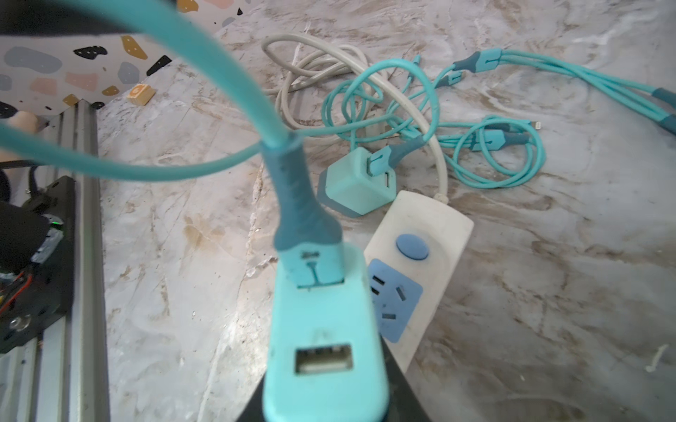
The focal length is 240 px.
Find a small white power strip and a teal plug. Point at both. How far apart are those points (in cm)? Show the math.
Small white power strip: at (419, 216), depth ≈ 15.5 cm
Teal plug: at (353, 192), depth ≈ 16.1 cm
Difference in the image plane ≈ 4.5 cm
Depth difference = 16.1 − 15.5 = 0.6 cm
Total distance = √(difference in the image plane² + depth difference²) = √(4.5² + 0.6²) = 4.5 cm
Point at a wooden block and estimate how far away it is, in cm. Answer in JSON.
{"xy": [142, 93], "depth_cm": 37.2}
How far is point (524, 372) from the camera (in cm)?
13.1
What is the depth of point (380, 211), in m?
0.19
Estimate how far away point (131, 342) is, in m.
0.20
